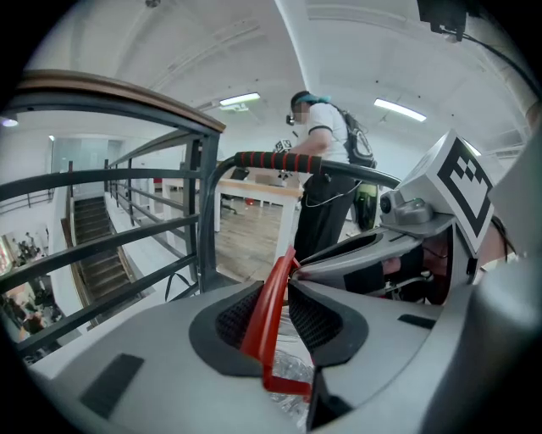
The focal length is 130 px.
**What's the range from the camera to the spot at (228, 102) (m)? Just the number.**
2.577

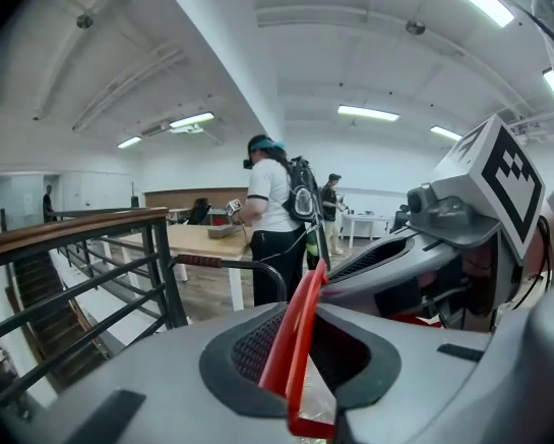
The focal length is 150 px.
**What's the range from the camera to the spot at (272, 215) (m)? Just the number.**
0.885

